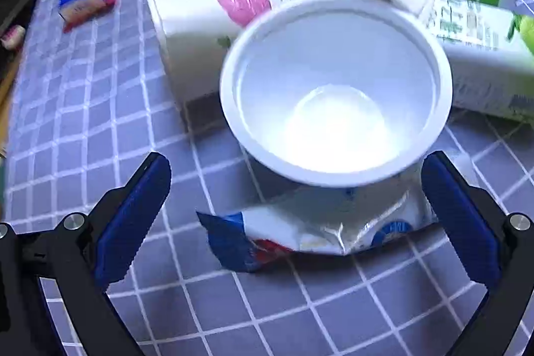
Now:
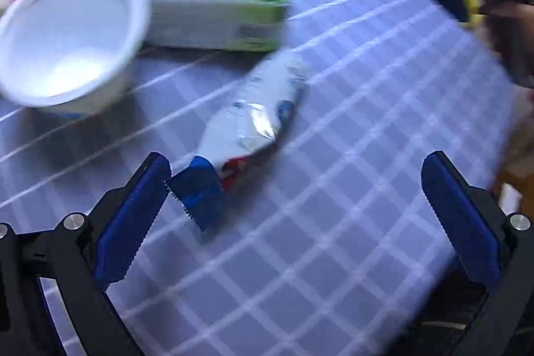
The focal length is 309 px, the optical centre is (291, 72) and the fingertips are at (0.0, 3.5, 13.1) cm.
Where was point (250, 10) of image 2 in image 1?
out of view
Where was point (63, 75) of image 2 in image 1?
[313, 130]
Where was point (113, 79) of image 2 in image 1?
[420, 158]
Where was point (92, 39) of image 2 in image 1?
[351, 83]
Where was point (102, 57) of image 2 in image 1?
[374, 114]
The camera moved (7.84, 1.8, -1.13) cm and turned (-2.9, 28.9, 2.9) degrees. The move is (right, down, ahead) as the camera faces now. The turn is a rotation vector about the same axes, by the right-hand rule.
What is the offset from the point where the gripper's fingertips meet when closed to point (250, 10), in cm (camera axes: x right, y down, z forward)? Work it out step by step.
Same point in image 1: out of view, so can't triangulate
Depth by eye ≈ 17.5 cm
Right of the camera = (x − centre x) × depth / focal length = (250 − 291) × 17.5 / 309 = -2.3 cm
Down from the camera = (y − centre y) × depth / focal length = (10 − 72) × 17.5 / 309 = -3.5 cm
Offset = (right, down, depth) − fingertips = (-2.3, -3.5, 17.5) − (0.0, 3.5, 13.1) = (-2.3, -7.0, 4.4) cm
Would the fingertips close on that exact spot? no
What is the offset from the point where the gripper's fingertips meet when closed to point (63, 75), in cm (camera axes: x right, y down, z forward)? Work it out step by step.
Same point in image 1: (313, 130)
Lens distortion: too large to triangulate
Depth by eye ≈ 15.9 cm
Right of the camera ≈ -14.7 cm
Down from the camera ≈ 0.2 cm
Offset = (right, down, depth) − fingertips = (-14.7, 0.2, 15.9) − (0.0, 3.5, 13.1) = (-14.7, -3.3, 2.8) cm
Would the fingertips close on that exact spot? no
